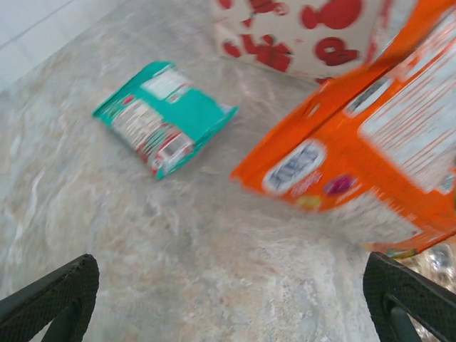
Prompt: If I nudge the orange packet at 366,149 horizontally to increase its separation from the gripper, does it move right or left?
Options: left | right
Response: right

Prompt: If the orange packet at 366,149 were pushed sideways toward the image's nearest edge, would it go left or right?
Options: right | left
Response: right

